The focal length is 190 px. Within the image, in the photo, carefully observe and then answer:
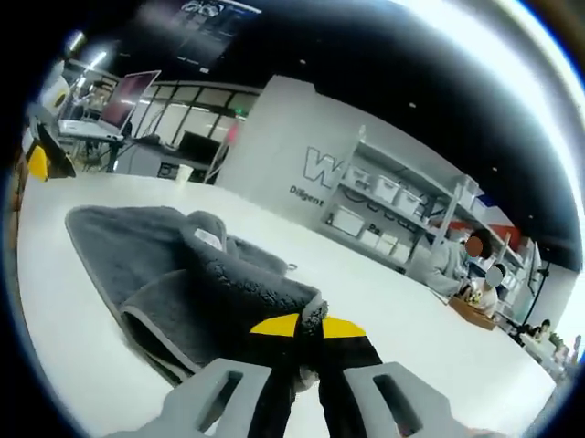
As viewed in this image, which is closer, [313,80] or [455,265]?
[455,265]

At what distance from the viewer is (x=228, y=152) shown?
2.620 metres

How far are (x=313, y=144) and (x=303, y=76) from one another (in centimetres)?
116.5

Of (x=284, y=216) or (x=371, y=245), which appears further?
(x=284, y=216)

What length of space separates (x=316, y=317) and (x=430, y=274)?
51.79 inches

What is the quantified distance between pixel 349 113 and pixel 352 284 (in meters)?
2.822

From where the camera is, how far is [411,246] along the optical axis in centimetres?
243.2

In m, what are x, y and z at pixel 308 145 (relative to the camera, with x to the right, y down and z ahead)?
(0.071, -1.206, 2.659)

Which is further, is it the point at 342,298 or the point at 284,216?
the point at 284,216

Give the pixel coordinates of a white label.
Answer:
(208,237)

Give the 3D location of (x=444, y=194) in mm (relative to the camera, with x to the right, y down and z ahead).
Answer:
(1872, -437, 2047)

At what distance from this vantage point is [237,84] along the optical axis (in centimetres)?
292.6

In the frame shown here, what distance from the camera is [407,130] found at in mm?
2418

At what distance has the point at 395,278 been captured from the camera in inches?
34.44

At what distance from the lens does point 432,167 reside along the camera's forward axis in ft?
7.977

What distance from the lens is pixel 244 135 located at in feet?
8.506

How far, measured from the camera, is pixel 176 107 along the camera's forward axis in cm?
313.1

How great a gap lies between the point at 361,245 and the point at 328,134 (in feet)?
5.435
